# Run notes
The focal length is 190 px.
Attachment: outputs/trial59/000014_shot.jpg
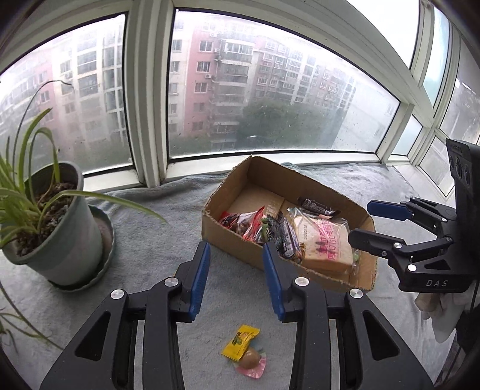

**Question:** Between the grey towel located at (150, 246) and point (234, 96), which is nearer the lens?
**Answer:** The grey towel located at (150, 246).

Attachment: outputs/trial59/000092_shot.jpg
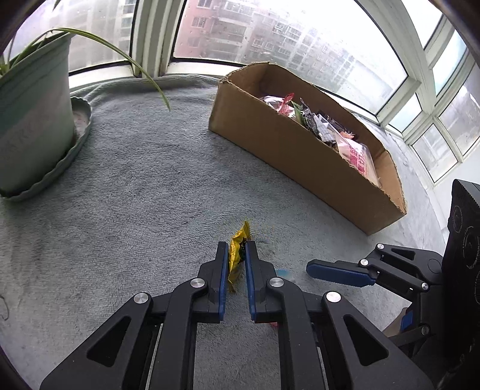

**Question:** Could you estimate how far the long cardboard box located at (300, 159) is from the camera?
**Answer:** About 16.6 cm.

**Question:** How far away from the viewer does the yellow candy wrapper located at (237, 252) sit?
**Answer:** About 11.9 cm.

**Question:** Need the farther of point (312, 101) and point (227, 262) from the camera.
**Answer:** Point (312, 101).

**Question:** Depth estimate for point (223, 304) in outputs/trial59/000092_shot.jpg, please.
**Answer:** About 7.1 cm.

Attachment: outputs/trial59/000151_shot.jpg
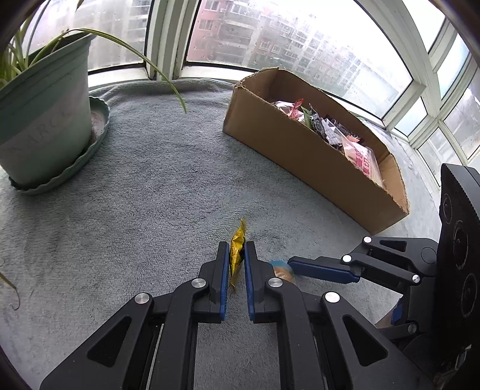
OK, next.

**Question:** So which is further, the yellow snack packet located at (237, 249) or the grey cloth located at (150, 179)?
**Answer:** The grey cloth.

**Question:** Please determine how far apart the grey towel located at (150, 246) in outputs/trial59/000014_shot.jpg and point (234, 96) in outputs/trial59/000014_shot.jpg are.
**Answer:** About 28.5 cm.

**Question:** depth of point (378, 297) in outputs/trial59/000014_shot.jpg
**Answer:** About 22.1 cm.

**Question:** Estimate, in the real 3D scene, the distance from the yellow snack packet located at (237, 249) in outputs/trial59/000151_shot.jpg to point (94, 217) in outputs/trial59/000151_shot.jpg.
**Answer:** About 11.5 cm.

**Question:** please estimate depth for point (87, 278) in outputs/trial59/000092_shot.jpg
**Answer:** About 8.7 cm.

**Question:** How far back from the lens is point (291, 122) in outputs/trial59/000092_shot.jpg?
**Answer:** About 13.9 cm.

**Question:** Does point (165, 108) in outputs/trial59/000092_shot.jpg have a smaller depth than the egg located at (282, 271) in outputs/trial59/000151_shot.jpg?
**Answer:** No.

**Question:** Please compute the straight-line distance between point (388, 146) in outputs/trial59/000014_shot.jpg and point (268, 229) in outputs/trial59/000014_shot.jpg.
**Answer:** About 76.2 cm.

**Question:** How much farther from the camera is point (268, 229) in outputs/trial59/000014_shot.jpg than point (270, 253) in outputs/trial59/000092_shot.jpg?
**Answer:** 7.1 cm.

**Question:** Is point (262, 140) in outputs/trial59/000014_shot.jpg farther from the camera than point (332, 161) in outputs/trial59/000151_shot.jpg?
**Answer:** Yes.

